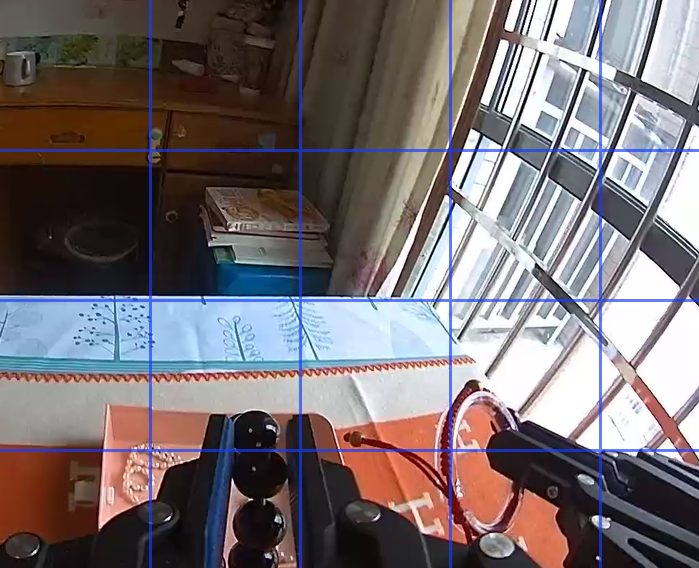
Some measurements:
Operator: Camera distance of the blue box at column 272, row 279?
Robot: approx. 93.2 cm
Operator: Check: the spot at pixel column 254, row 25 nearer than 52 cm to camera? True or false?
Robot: false
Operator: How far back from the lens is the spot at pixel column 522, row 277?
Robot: approx. 83.2 cm
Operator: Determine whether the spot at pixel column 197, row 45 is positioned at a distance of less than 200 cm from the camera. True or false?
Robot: true
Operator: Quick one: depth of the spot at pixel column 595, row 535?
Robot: approx. 9.7 cm
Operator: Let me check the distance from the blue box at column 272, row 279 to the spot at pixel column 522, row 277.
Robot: approx. 51.9 cm
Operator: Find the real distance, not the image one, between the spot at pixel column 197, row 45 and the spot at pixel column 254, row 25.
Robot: approx. 22.1 cm
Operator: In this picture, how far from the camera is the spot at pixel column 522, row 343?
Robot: approx. 82.4 cm
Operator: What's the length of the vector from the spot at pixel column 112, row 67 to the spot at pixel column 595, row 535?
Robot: approx. 160.2 cm
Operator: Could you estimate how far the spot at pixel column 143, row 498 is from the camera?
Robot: approx. 27.4 cm
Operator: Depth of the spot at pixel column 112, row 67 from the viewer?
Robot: approx. 119.7 cm
